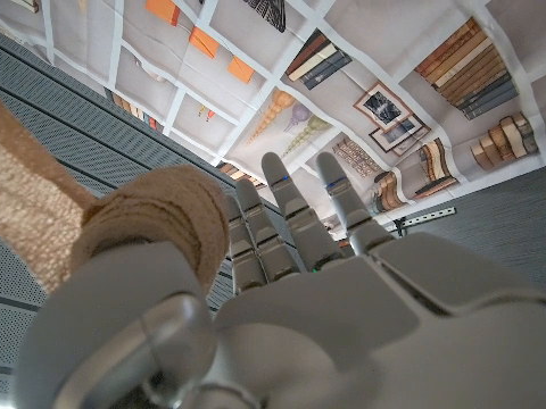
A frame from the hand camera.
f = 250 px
The point at (131, 98) lies at roughly 27.3 inches from the camera.
Looking through the camera, the point at (507, 242) is about 54.9 inches away.
The real-world distance between the point at (468, 31) and the point at (507, 242) is approximately 51.3 inches.
Going straight from the point at (131, 98) to the point at (449, 216) covers 71.6 inches.
The point at (27, 58) lies at roughly 47.3 inches from the camera.
In the real scene, the point at (377, 34) and the point at (27, 58) are separated by 65.1 inches, point to point.
Of the point at (377, 34) and the point at (422, 202), the shallower in depth is the point at (377, 34).
